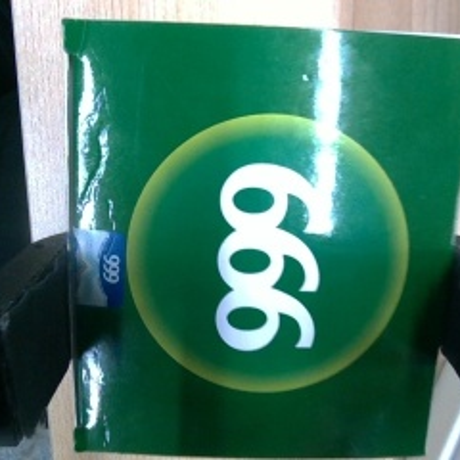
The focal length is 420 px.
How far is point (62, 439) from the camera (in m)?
0.169
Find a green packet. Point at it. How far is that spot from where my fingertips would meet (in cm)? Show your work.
Where the fingertips would meet: pixel (252, 254), depth ~ 11.2 cm
Green packet: pixel (269, 138), depth ~ 6.8 cm
Ahead = object depth - fingertip depth = 6.8 - 11.2 = -4.4 cm
Right of the fingertips ~ -0.1 cm
Down from the fingertips ~ -2.1 cm
Straight-line distance = sqrt(ahead**2 + right**2 + down**2) = sqrt((-4.4)**2 + (-0.1)**2 + (-2.1)**2) = 4.9 cm
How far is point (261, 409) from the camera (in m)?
0.077
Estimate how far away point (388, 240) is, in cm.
7.2
